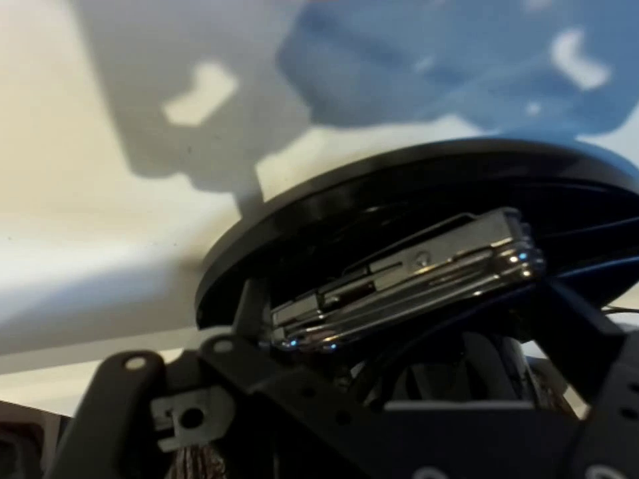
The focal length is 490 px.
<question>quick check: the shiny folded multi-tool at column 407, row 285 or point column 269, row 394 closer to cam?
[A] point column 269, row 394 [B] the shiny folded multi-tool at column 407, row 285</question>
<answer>A</answer>
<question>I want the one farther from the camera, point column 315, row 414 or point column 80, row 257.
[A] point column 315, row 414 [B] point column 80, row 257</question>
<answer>B</answer>
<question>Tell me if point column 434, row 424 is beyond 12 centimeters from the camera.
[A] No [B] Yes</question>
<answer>A</answer>
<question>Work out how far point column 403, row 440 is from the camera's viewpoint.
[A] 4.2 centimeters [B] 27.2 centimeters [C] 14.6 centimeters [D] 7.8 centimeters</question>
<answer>D</answer>
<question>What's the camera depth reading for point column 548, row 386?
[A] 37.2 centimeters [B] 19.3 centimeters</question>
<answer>A</answer>
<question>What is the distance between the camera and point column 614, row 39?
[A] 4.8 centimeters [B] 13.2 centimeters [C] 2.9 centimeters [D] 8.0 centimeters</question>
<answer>B</answer>
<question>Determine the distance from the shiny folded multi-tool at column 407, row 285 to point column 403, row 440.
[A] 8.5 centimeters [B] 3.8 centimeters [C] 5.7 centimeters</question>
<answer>A</answer>
